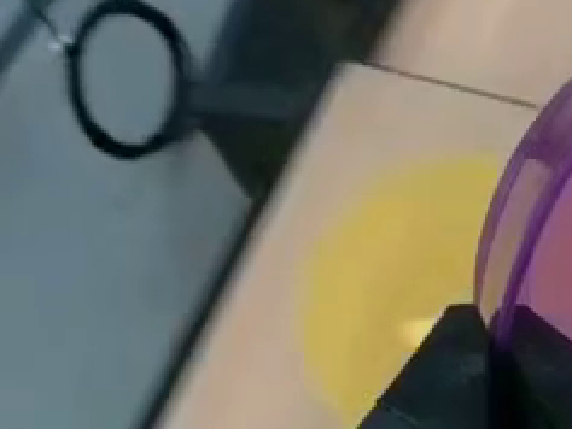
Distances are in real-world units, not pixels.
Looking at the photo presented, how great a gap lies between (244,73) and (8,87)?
1.009 meters

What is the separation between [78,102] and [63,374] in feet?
1.481

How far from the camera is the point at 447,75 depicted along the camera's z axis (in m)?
0.425

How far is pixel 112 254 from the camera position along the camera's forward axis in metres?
1.443

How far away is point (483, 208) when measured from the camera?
33.2 centimetres

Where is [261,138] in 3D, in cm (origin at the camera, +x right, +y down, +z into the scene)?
(-2.1, -7.7, 80.4)

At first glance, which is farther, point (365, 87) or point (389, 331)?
point (365, 87)

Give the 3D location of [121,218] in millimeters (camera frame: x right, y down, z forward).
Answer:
(-283, 6, 1469)

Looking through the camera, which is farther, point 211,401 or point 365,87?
point 365,87

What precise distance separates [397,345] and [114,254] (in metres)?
1.173

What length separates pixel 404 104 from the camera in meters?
0.372

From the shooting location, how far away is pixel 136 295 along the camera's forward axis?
1.397 metres

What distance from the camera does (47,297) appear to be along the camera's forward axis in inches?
56.88

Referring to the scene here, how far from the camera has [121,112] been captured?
5.047 feet

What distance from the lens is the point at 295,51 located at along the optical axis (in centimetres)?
79.5

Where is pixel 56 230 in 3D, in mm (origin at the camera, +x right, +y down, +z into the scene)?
(-400, 28, 1495)

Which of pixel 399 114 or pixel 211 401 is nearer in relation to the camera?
pixel 211 401

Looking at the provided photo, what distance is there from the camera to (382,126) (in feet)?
1.211

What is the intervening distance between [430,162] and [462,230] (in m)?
0.038

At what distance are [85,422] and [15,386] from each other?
0.149 metres

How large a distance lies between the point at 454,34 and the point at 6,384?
1.174m
